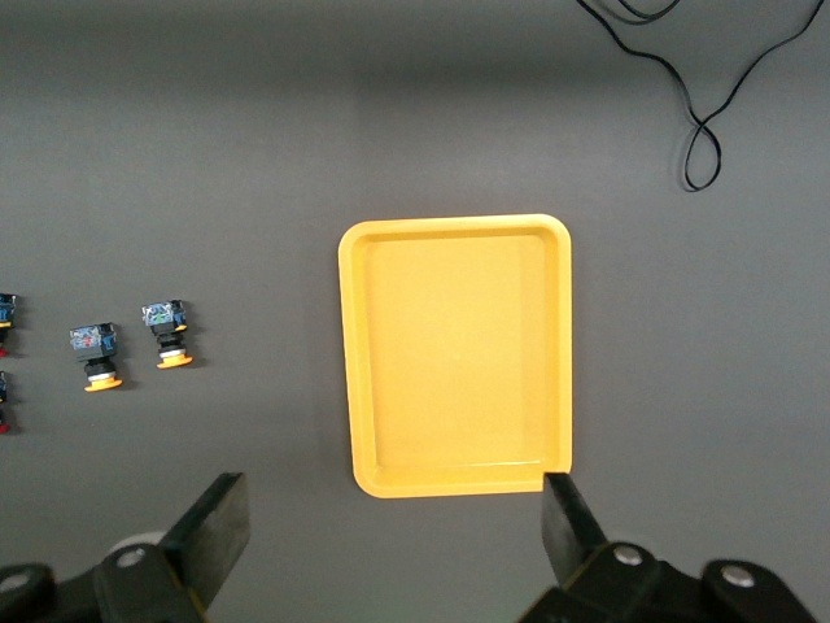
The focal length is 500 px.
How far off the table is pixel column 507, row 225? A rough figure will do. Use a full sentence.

Relative to the table, the height of pixel column 507, row 225 is 28 millimetres.

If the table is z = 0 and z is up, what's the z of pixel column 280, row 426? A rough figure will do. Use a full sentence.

Measured up from the table, pixel column 280, row 426 is at 0 millimetres.

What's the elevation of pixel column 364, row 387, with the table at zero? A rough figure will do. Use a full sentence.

Pixel column 364, row 387 is 21 millimetres above the table.

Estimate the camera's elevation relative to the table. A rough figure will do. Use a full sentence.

The camera is 605 millimetres above the table.

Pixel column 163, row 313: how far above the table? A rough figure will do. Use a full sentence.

Pixel column 163, row 313 is 27 millimetres above the table.

